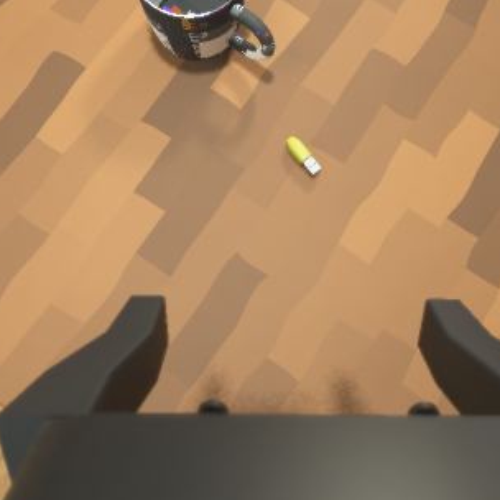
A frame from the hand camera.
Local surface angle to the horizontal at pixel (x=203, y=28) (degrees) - 89 degrees
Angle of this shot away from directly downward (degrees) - 9 degrees
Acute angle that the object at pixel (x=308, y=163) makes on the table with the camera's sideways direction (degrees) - 52 degrees
